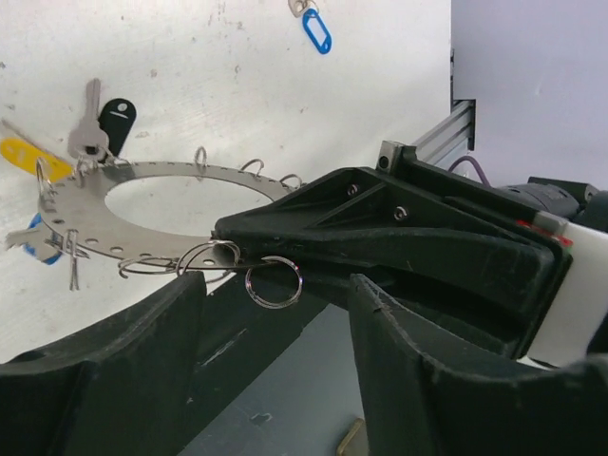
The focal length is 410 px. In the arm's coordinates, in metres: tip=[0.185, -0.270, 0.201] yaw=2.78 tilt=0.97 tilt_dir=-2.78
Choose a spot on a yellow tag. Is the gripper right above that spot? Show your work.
Yellow tag: at (27, 157)
Going straight down, the gripper lands at: (72, 199)
Error right in the picture ≈ -0.023 m
Error up in the picture ≈ 0.030 m
Picture right, in the arm's axes = (cos(yaw), sin(yaw)) = (cos(2.78), sin(2.78)) = (-0.935, 0.354)
Picture up, in the arm's axes = (-sin(yaw), cos(yaw)) = (-0.354, -0.935)
Move = error right · picture right + error up · picture up = -0.023 · (-0.935, 0.354) + 0.030 · (-0.354, -0.935) = (0.011, -0.036) m
Goal = tip + move = (0.185, -0.270) + (0.011, -0.036) = (0.196, -0.306) m
Distance to move = √(0.011² + (-0.036)²) = 0.038 m
Lined up (within 0.02 m)? 0.038 ≥ 0.02, so no
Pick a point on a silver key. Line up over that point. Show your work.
Silver key: at (90, 133)
Going straight down, the gripper lands at: (72, 199)
Error right in the picture ≈ 0.017 m
Error up in the picture ≈ 0.043 m
Picture right, in the arm's axes = (cos(yaw), sin(yaw)) = (cos(2.78), sin(2.78)) = (-0.935, 0.354)
Picture up, in the arm's axes = (-sin(yaw), cos(yaw)) = (-0.354, -0.935)
Move = error right · picture right + error up · picture up = 0.017 · (-0.935, 0.354) + 0.043 · (-0.354, -0.935) = (-0.031, -0.034) m
Goal = tip + move = (0.185, -0.270) + (-0.031, -0.034) = (0.154, -0.304) m
Distance to move = √((-0.031)² + (-0.034)²) = 0.046 m
Already lined up (within 0.02 m)? 0.046 ≥ 0.02, so no
